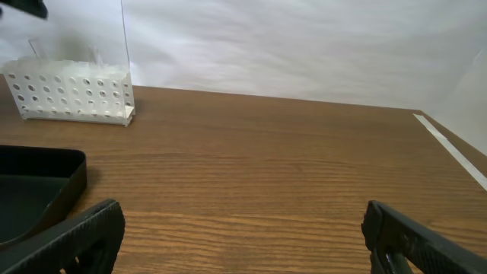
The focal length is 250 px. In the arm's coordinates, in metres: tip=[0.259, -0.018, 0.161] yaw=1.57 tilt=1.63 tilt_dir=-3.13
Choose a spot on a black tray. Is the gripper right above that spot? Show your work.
Black tray: at (42, 172)
Going straight down, the gripper lands: below the image
Gap right in the image: about -0.257 m
Gap up in the image: about 0.165 m
Image right, in the arm's axes = (cos(yaw), sin(yaw)) = (cos(1.57), sin(1.57)) = (0.001, 1.000)
Image up, in the arm's axes = (-sin(yaw), cos(yaw)) = (-1.000, 0.001)
Move = gap right * image right + gap up * image up = -0.257 * (0.001, 1.000) + 0.165 * (-1.000, 0.001) = (-0.165, -0.257) m
New position = tip + move = (0.259, -0.018) + (-0.165, -0.257) = (0.094, -0.275) m
Length of the move = sqrt((-0.165)^2 + (-0.257)^2) = 0.305 m
Lined up (within 0.02 m)? 0.305 >= 0.02, so no
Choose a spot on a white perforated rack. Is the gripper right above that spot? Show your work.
White perforated rack: at (71, 90)
Going straight down, the gripper lands: below the image
Gap right in the image: about -0.299 m
Gap up in the image: about 0.305 m
Image right, in the arm's axes = (cos(yaw), sin(yaw)) = (cos(1.57), sin(1.57)) = (0.001, 1.000)
Image up, in the arm's axes = (-sin(yaw), cos(yaw)) = (-1.000, 0.001)
Move = gap right * image right + gap up * image up = -0.299 * (0.001, 1.000) + 0.305 * (-1.000, 0.001) = (-0.305, -0.299) m
New position = tip + move = (0.259, -0.018) + (-0.305, -0.299) = (-0.046, -0.317) m
Length of the move = sqrt((-0.305)^2 + (-0.299)^2) = 0.427 m
Lined up (within 0.02 m)? 0.427 >= 0.02, so no
